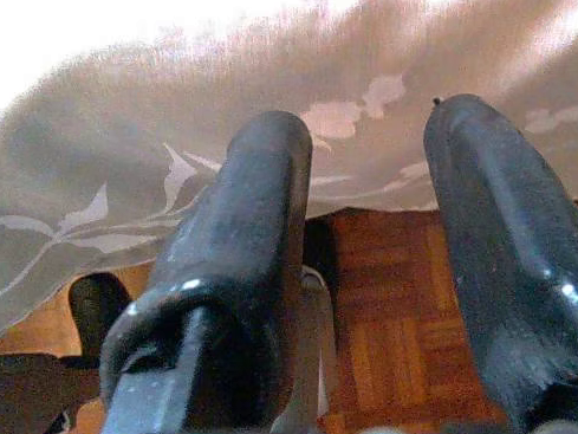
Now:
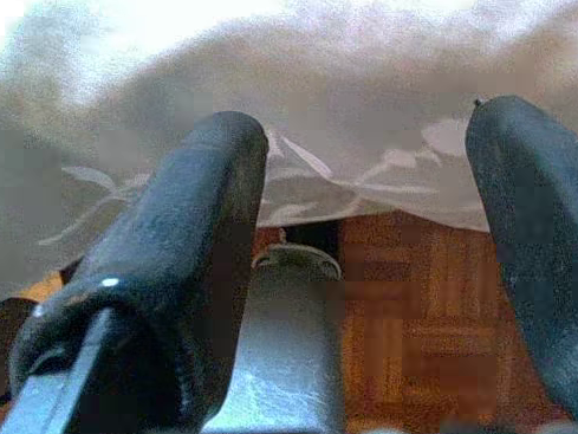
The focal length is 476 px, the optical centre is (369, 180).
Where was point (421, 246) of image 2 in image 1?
[419, 241]
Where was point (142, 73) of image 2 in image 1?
[9, 114]
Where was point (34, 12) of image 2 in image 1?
out of view
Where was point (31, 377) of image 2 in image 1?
on the gripper
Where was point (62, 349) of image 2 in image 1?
on the gripper
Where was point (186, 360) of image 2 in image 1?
on the gripper
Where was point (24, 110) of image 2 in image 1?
out of view
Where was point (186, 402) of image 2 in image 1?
on the gripper
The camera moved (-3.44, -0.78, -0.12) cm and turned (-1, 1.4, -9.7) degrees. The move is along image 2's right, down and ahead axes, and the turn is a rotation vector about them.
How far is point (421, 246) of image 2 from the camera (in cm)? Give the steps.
Match in image 1: (419, 241)
Lens distortion: small
With the camera's turn undone = (419, 241) rotated by (1, -1.4, 9.7) degrees = (397, 239)
Disparity in x = 397 - 421 = -24 px
Pixels from centre = 397 - 369 = 28 px
Depth = (focal length * move right - pixels from centre * move ahead) / disparity = (476 * (-3.44) - 28 * (-0.12)) / (-24) = (-1637.44 - (-3.36)) / (-24) = -1634.08 / (-24) = 68.1 cm
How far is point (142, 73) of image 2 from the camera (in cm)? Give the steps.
Match in image 1: (9, 114)
Lens distortion: too large to triangulate
Depth ≈ 12.1 cm
